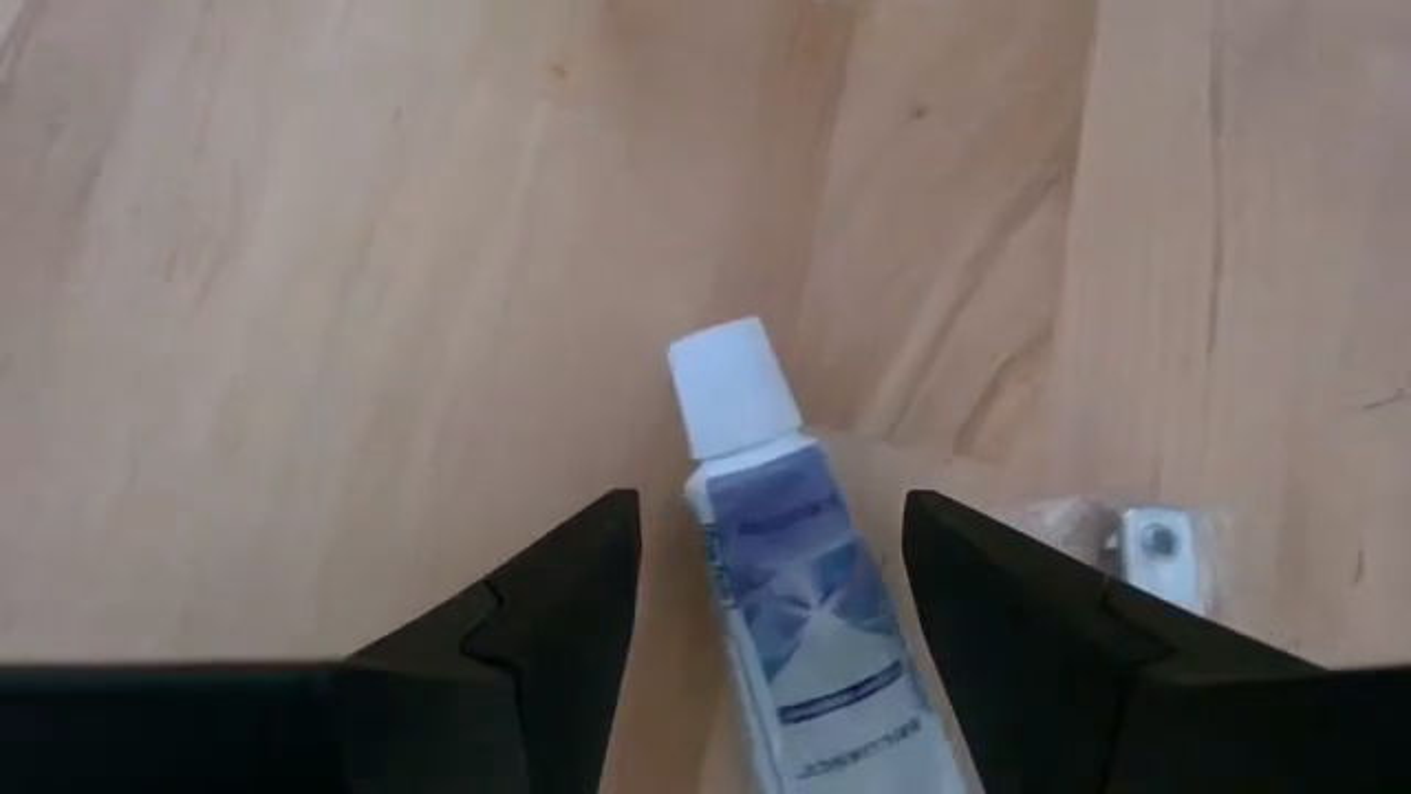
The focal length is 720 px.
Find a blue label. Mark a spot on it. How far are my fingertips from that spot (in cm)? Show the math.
Where the fingertips would meet: at (777, 528), depth ≈ 11.0 cm
Blue label: at (768, 578), depth ≈ 10.0 cm
Forward = object depth - fingertip depth = 10.0 - 11.0 = -1.0 cm
Right of the fingertips ≈ -0.2 cm
Down from the fingertips ≈ 0.6 cm
Straight-line distance = √(forward² + right² + down²) = √((-1.0)² + (-0.2)² + 0.6²) = 1.2 cm
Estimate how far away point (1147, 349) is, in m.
0.128
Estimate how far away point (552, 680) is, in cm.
6.8
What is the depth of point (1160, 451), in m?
0.125
